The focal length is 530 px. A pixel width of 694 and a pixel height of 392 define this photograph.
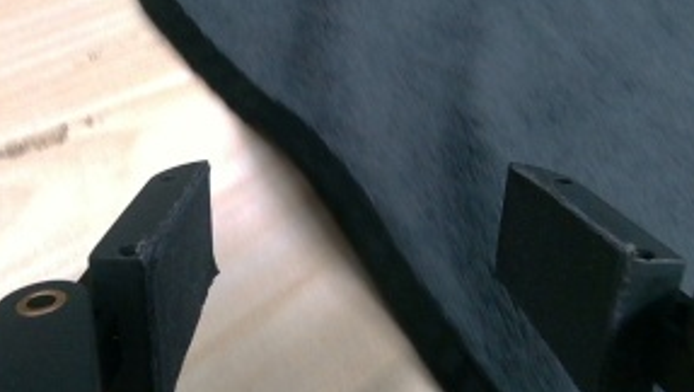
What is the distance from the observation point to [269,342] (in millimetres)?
125

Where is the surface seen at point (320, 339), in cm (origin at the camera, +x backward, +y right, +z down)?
(-12.7, -0.7, 3.4)

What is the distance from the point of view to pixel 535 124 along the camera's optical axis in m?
0.17

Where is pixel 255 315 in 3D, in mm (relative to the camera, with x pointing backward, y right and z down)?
(-127, -22, 29)

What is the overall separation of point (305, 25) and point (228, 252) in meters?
0.09

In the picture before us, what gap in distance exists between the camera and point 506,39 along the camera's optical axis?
0.19 m

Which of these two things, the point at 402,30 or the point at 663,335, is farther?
the point at 402,30

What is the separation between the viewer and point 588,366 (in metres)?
0.08

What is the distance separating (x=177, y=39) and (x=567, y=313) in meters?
0.14

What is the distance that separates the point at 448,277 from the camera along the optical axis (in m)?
0.14

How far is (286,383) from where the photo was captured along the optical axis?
121 mm

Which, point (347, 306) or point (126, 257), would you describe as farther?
point (347, 306)

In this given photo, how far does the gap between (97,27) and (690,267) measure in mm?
191

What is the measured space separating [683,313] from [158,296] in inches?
2.77

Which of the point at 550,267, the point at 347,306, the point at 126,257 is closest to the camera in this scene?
the point at 126,257

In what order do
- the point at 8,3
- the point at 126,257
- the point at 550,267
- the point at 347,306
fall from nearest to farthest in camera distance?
the point at 126,257
the point at 550,267
the point at 347,306
the point at 8,3

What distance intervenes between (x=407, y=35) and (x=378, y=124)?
4.2cm

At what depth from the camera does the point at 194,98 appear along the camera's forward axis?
0.507ft

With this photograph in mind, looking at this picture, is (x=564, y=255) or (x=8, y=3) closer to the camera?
(x=564, y=255)

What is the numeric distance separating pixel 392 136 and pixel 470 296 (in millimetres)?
51

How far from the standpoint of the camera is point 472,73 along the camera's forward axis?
177 mm

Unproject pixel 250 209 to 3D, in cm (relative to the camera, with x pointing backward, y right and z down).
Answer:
(-14.0, -2.6, 0.3)

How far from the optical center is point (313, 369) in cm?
12.4
